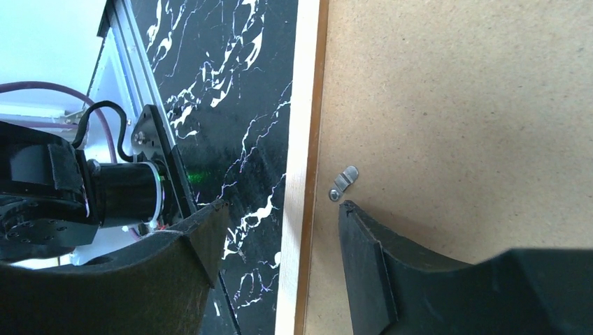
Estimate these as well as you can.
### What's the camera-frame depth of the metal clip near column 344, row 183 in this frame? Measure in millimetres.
153

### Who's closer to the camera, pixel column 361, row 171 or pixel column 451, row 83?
pixel column 451, row 83

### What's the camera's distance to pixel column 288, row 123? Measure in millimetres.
196

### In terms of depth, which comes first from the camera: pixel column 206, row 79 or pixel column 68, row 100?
pixel column 206, row 79

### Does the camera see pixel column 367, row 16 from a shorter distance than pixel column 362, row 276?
No

